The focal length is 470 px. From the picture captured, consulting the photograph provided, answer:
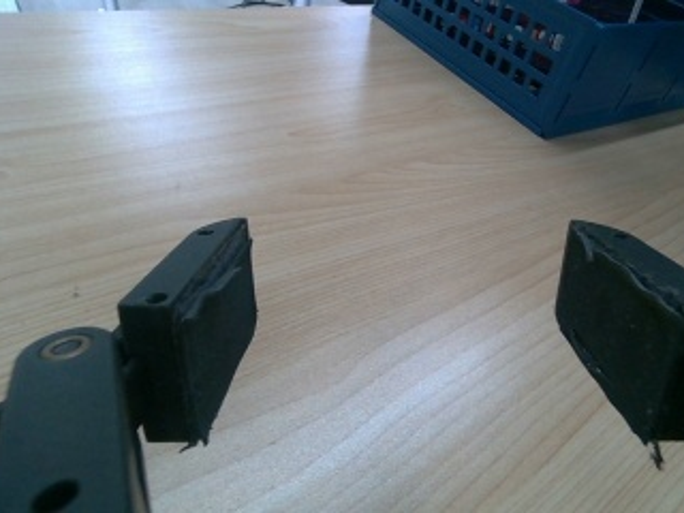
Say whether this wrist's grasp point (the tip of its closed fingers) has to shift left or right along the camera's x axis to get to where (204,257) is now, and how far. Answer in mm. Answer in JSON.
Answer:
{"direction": "left", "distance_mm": 38}

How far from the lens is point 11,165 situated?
249 millimetres

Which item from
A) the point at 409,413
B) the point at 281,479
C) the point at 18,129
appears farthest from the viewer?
the point at 18,129

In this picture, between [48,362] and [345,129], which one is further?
[345,129]

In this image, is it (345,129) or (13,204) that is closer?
(13,204)

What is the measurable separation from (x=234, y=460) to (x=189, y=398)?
98 millimetres

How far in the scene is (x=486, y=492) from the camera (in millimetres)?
163

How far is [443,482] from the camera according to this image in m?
0.164

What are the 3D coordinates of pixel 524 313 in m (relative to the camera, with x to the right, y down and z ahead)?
(0.091, 0.028, 0.225)

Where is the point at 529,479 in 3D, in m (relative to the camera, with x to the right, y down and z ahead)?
(0.070, 0.084, 0.167)

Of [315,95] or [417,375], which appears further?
[315,95]

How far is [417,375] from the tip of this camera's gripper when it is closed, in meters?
0.104

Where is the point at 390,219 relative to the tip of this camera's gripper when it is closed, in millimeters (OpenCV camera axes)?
(14, -17, 154)

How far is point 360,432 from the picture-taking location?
17.3 cm

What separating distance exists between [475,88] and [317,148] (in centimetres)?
18.5

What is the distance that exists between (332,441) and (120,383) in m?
0.119

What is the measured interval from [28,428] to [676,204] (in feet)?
1.271

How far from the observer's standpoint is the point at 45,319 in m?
0.190

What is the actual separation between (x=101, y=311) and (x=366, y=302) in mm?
111

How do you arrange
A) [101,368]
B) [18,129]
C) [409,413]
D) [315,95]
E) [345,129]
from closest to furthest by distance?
[101,368] → [409,413] → [18,129] → [345,129] → [315,95]

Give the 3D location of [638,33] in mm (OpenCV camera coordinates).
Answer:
(215, -163, 319)

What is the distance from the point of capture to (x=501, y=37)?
0.367 metres

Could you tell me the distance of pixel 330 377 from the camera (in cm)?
18.7

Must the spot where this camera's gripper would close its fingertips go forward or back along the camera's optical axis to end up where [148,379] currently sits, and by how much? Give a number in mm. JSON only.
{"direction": "back", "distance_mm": 32}

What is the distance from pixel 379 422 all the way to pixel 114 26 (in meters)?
0.367

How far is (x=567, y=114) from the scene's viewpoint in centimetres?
34.8

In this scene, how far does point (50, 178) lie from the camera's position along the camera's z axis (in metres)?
0.246
